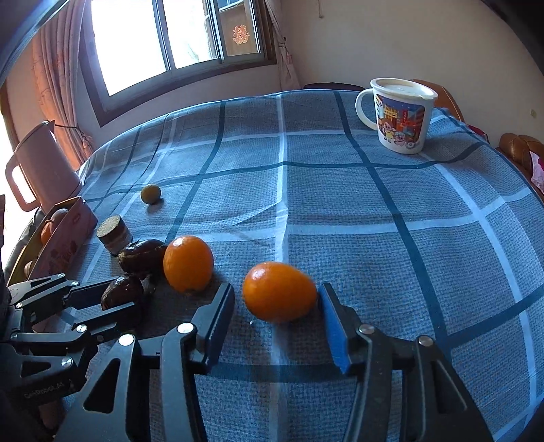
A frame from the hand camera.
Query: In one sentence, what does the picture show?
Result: It shows black gripper fingers over a cloth-covered table with round orange fruits, a decorated mug and a few other small items by a window.
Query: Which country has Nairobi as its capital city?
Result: Kenya
Query: depth of the spot at column 281, row 81
Answer in a sentence.
Result: The depth is 1854 millimetres.
Query: is the camera less than 40 millimetres away from the spot at column 450, row 287
Result: no
Query: does the cartoon mug at pixel column 399, row 115 sit further than 400 millimetres away from the lens
Result: no
Query: need distance the cartoon mug at pixel column 399, row 115 to the spot at column 281, row 81
Tell me briefly.
Result: Straight line: 2259 millimetres.
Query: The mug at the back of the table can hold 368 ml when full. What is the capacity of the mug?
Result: 368 ml
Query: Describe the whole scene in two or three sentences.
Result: A table covered with a blue checked cloth holds two round orange fruits, some small dark items and a white mug with a colourful picture. Black gripper fingers reach in from the bottom of the view. A window with curtains and a pinkish-brown pitcher are at the left.
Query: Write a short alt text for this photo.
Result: Black robotic fingers near orange fruit on a blue checked tablecloth, with a mug behind.
